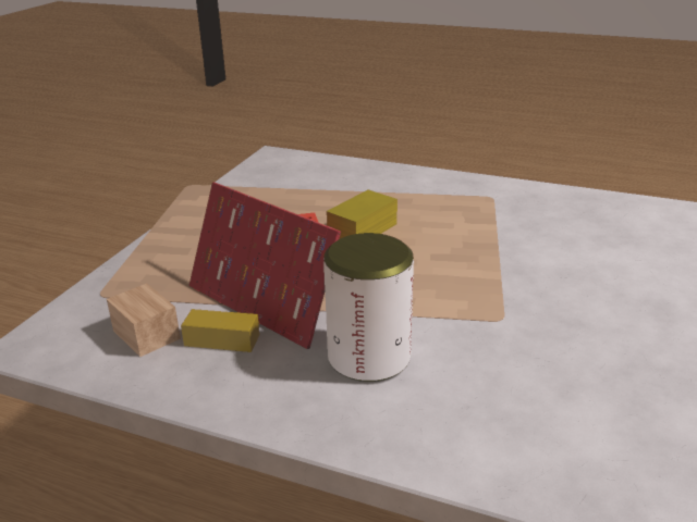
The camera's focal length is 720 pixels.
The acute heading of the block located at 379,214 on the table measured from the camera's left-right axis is 50°.
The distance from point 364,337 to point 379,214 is 0.274 m.
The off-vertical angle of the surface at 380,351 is 0°.
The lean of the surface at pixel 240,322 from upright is 90°.
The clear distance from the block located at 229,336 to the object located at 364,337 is 0.070 m.
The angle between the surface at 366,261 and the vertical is 90°.
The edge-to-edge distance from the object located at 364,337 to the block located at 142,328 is 0.143 m.
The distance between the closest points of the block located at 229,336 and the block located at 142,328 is 0.008 m.
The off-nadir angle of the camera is 60°.
